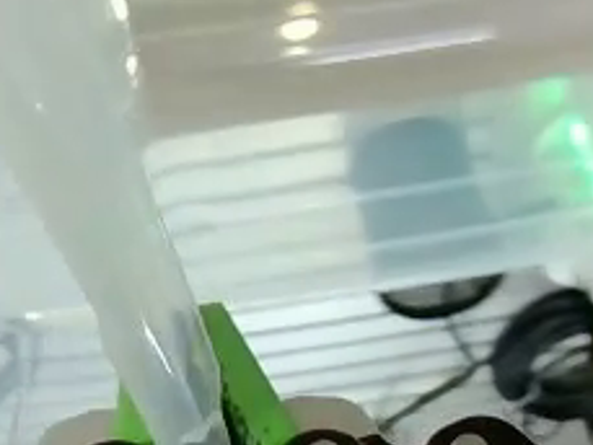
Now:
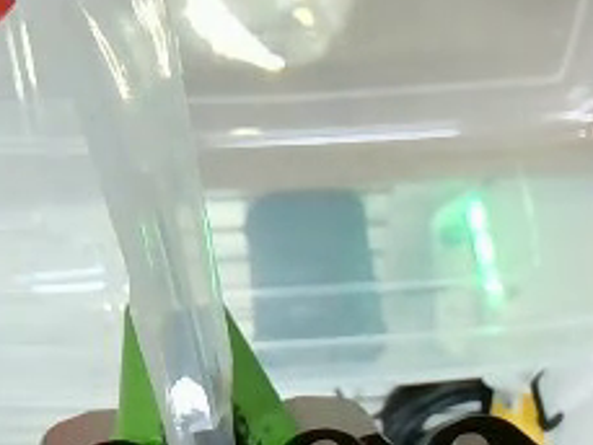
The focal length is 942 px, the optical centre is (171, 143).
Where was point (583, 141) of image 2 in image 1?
out of view
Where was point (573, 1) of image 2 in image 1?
out of view
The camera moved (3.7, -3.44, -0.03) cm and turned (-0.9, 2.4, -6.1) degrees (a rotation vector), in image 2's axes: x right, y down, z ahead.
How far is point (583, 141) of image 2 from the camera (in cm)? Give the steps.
In image 1: out of view, so can't triangulate
Depth by eye ≈ 37.1 cm
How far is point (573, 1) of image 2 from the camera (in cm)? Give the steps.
In image 1: out of view, so can't triangulate
Depth by eye ≈ 32.6 cm
